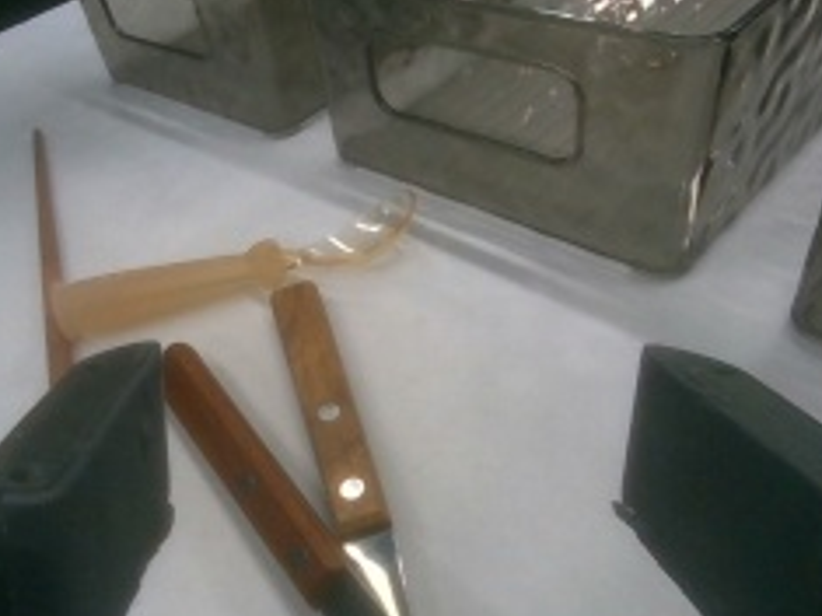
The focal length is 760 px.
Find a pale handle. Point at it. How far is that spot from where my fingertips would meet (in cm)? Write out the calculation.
Where the fingertips would meet: at (387, 384), depth: about 11.2 cm
Pale handle: at (110, 302), depth: about 25.9 cm
Ahead = object depth - fingertip depth = 25.9 - 11.2 = 14.7 cm
Right of the fingertips: about -8.3 cm
Down from the fingertips: about -1.9 cm
Total distance = sqrt(ahead^2 + right^2 + down^2) = sqrt(14.7^2 + (-8.3)^2 + (-1.9)^2) = 17.0 cm
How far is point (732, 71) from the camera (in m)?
0.191
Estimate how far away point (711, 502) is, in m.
0.081
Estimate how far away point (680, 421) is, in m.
0.087
